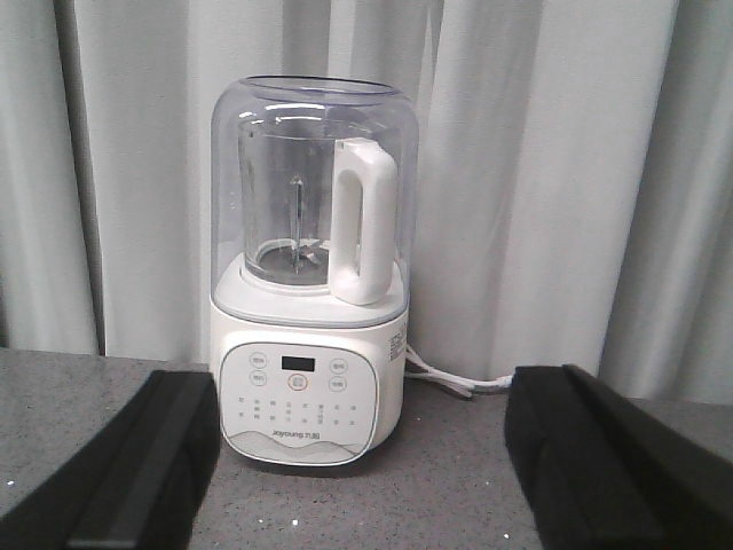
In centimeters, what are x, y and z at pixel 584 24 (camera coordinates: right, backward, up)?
(22.7, -60.5, 24.3)

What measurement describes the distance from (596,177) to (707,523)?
62.9 cm

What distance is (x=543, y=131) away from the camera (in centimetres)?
64.4

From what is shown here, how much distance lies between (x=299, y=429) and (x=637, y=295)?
0.442 meters

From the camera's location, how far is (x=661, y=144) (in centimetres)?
64.9

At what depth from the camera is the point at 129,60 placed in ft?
2.019

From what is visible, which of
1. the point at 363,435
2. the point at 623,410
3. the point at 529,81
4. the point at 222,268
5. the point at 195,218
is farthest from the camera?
the point at 195,218

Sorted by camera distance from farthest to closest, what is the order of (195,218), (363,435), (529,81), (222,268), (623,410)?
(195,218) → (529,81) → (222,268) → (363,435) → (623,410)

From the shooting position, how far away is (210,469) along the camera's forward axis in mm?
102

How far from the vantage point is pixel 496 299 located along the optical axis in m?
0.706

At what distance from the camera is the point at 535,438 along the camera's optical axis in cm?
9.2

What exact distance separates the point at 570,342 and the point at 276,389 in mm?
382

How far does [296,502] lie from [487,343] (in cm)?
31.2

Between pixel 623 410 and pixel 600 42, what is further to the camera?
pixel 600 42

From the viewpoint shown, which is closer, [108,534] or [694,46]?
[108,534]

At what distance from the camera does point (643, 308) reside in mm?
704

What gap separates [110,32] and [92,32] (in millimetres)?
18

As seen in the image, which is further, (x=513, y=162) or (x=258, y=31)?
(x=513, y=162)

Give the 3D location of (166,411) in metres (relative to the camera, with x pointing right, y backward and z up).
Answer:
(-0.033, -0.093, -0.025)

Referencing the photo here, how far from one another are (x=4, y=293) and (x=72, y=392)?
184mm

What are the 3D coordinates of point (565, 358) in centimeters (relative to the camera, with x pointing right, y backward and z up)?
(24.4, -70.9, -12.7)

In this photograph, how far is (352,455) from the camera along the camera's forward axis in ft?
1.786

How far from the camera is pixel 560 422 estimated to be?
91mm
